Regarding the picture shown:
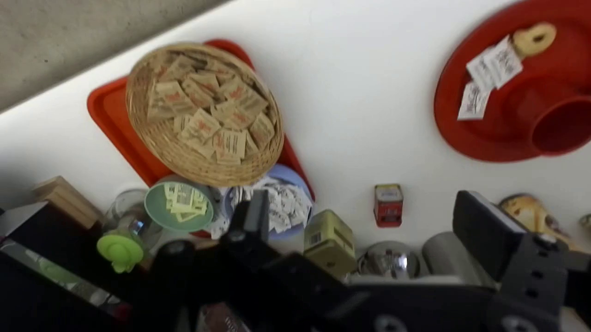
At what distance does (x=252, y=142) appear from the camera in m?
0.512

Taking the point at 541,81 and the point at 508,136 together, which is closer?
the point at 541,81

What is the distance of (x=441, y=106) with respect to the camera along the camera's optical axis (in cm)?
51.0

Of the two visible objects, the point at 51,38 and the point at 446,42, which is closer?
the point at 446,42

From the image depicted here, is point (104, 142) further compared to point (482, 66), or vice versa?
point (104, 142)

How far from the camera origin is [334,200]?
2.115 ft

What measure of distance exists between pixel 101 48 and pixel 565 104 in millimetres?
1624

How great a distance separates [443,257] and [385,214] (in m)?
0.163

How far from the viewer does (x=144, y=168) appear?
0.601 m

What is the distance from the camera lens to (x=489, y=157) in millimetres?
561

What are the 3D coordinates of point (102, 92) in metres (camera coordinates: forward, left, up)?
(0.530, 0.304, 0.116)

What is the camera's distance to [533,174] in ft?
1.934

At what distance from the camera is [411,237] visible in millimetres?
696

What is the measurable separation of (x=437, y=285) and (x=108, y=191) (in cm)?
69.1

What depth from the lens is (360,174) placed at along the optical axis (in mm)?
605

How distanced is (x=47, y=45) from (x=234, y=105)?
4.809ft

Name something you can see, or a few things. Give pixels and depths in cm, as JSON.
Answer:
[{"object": "basket", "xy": [203, 170], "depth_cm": 54.1}, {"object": "red plate", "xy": [461, 138], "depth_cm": 54.2}, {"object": "yellow tin", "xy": [329, 240], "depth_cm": 59.3}, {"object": "small red tin", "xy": [388, 207], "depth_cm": 59.0}]

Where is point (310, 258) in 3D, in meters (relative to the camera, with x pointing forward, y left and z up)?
(0.603, -0.025, -0.164)
